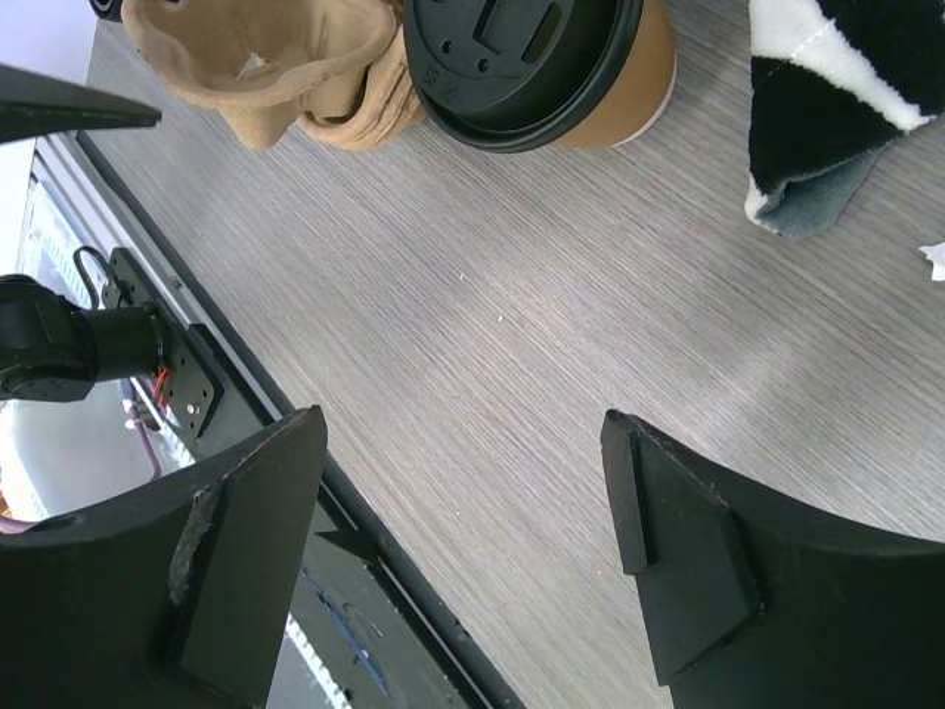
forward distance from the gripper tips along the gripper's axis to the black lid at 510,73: 10 cm
